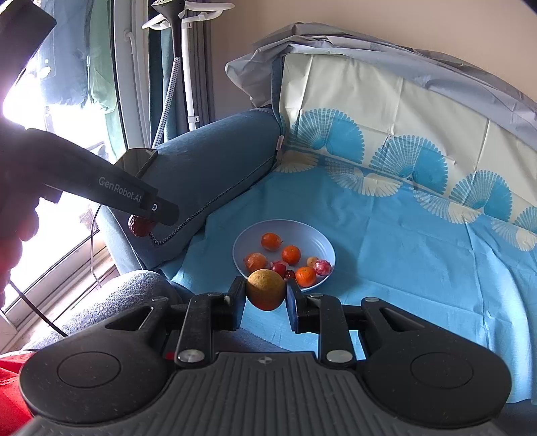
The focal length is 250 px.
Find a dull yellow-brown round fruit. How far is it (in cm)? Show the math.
Location: (265, 289)
Opposite edges: (265, 269), (265, 310)
Apparent size = 310 - 269 = 41 px
Physical size ≈ 2.2 cm
Distance = focal length × physical size / apparent size = 250 × 2.2 / 41 = 13.4 cm
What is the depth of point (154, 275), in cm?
38.2
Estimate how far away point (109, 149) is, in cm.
148.2
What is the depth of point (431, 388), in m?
0.039
